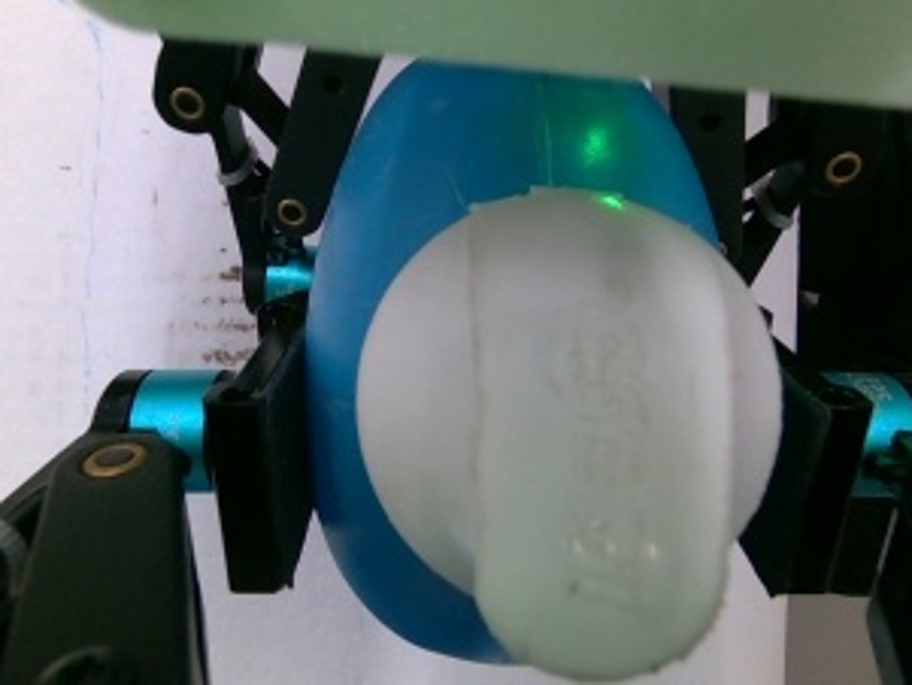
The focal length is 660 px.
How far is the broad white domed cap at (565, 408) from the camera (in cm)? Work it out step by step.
Physical span ≈ 4.0 cm
Opposite edges: (486, 618), (642, 210)
Span in the image = √((642 - 486)² + (618 - 210)²) = 437 px
Distance = focal length · physical span / span in the image = 660 · 4.0 / 437 = 6.0 cm
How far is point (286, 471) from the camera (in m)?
0.082
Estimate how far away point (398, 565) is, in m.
0.084
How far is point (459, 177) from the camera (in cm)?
7.6
